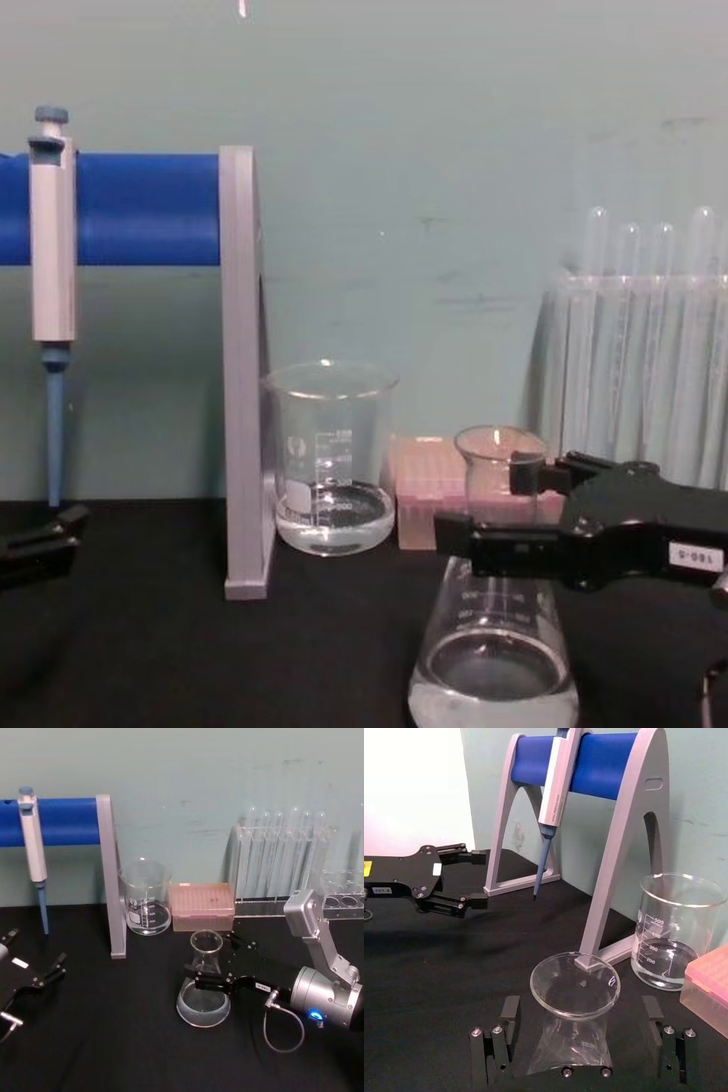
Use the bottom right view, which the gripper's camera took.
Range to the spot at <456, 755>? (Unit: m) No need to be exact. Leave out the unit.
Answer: 0.94
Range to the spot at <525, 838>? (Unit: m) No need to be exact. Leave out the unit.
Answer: 0.75
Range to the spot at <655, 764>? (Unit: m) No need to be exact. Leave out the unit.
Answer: 0.29
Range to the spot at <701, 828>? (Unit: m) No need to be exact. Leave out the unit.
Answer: 0.35
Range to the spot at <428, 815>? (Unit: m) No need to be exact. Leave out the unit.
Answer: 0.98
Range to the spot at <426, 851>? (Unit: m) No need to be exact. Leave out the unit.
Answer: 0.36
